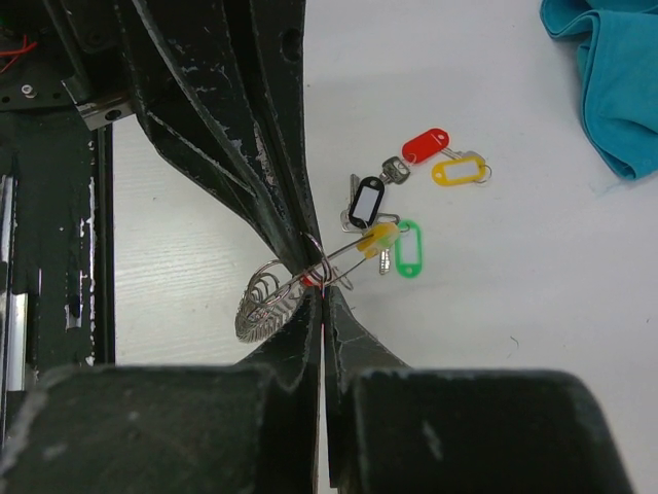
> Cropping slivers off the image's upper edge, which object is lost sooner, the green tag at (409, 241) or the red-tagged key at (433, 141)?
the red-tagged key
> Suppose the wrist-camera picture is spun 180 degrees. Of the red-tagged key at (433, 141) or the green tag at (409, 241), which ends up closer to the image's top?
the green tag
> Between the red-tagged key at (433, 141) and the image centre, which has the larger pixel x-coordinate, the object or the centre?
the object
